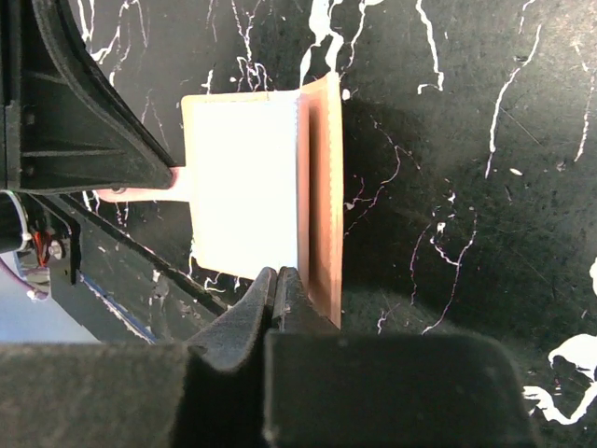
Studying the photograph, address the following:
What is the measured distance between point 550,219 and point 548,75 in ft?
0.168

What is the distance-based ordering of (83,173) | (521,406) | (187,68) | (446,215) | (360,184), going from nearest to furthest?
(521,406)
(446,215)
(360,184)
(83,173)
(187,68)

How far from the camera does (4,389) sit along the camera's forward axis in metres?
0.031

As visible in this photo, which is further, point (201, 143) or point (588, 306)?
point (201, 143)

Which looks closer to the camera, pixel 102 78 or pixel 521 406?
pixel 521 406

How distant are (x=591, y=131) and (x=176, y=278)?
0.259 meters

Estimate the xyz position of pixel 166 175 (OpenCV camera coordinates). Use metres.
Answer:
(-0.077, -0.028, 0.235)

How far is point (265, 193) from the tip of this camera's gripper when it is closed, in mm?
52

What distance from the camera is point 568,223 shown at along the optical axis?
145 millimetres

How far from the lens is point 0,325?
0.581 m

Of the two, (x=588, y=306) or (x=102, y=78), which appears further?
(x=102, y=78)

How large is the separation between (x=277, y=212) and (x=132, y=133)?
0.306 ft

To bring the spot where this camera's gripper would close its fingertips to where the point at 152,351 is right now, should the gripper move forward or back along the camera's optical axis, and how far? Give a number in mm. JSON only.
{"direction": "back", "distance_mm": 116}

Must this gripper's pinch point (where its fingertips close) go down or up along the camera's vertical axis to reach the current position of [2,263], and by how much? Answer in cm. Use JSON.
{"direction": "down", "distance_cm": 2.8}

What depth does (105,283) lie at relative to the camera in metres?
0.364

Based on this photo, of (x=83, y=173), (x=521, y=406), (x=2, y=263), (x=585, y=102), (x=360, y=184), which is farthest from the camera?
(x=2, y=263)

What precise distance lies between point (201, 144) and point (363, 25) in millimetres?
96

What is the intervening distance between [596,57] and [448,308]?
4.24 inches

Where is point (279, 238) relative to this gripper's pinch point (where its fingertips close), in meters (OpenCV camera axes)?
(-0.001, -0.012, 0.039)

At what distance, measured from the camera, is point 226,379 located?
1.78 inches

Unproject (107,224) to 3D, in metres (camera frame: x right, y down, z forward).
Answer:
(-0.163, 0.000, 0.344)

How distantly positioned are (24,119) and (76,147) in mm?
26

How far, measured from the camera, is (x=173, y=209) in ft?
0.914

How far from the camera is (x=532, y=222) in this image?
15.2 cm

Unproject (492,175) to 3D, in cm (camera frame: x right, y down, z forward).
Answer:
(7.5, -1.9, 15.6)

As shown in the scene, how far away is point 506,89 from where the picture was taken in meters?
0.148

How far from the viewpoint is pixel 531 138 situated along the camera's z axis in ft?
0.481
